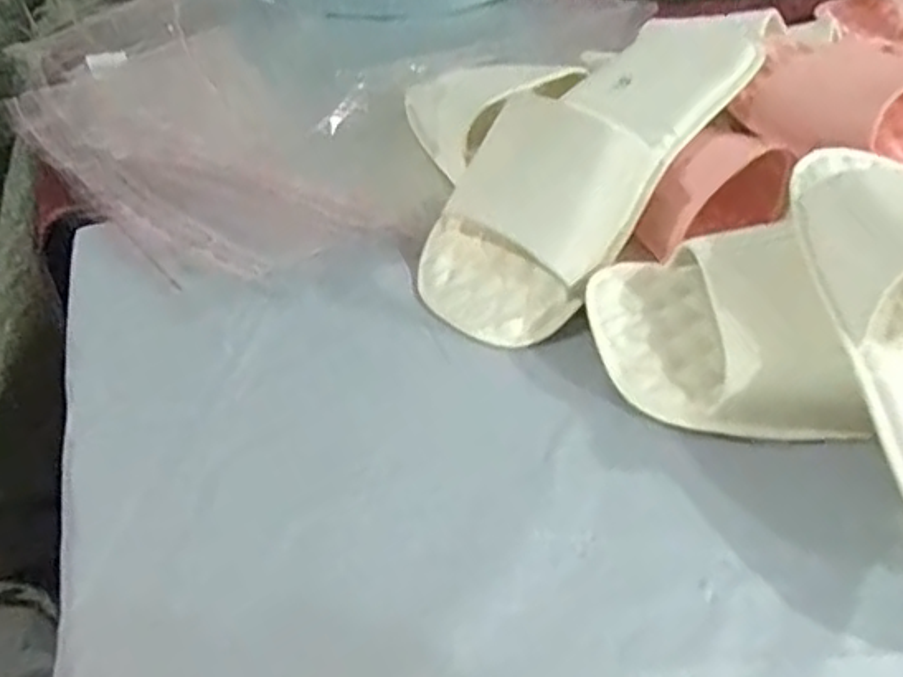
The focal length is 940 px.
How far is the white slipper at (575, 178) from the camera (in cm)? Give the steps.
Edges: (746, 12), (494, 346)
Physical span across the view ~ 24.9 cm
Span in pixels = sqrt((746 - 494)**2 + (346 - 12)**2) = 418 px
Depth = focal length * physical span / span in pixels = 940 * 24.9 / 418 = 56.0 cm
